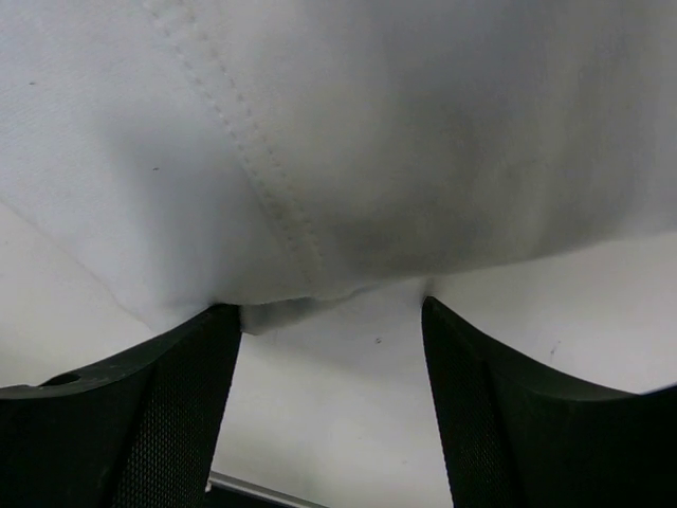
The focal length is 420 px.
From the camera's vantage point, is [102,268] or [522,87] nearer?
[522,87]

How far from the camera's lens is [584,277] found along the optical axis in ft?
0.44

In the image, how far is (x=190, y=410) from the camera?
0.327 ft

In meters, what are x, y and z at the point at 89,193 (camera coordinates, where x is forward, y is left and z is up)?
(0.118, 0.074, 0.017)

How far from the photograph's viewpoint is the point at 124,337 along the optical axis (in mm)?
170

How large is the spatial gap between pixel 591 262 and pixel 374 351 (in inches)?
3.40

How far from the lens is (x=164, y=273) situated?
139mm

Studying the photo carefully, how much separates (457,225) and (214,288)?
0.08m

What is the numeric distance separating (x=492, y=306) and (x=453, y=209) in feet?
0.16

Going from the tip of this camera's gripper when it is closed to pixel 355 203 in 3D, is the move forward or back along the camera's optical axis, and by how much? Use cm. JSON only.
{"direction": "back", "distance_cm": 3.2}

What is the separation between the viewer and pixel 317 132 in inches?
4.08

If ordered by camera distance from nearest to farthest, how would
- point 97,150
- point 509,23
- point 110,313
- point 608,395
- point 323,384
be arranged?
1. point 608,395
2. point 509,23
3. point 97,150
4. point 110,313
5. point 323,384

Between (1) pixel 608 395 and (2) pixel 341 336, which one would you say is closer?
(1) pixel 608 395

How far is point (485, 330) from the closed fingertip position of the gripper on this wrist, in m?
0.06

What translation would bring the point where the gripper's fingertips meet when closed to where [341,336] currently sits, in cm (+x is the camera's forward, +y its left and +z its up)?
(1.4, -0.3, -1.4)

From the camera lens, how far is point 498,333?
159 mm

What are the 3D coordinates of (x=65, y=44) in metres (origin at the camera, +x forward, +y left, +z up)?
(0.090, 0.062, 0.045)

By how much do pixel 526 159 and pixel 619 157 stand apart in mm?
23

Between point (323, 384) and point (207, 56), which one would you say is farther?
point (323, 384)

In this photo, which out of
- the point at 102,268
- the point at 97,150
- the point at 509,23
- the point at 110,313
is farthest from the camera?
the point at 110,313

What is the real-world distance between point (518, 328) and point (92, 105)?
153mm

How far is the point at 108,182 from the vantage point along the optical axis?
0.12 m

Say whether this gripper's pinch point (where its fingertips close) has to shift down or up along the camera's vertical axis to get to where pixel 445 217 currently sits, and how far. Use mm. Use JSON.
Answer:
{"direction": "up", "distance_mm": 29}

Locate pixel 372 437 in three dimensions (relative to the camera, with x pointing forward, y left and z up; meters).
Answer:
(0.236, -0.014, -0.106)

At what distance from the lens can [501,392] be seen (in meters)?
0.07

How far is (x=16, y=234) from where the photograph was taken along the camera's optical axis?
0.13 m

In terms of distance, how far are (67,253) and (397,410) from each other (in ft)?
0.52
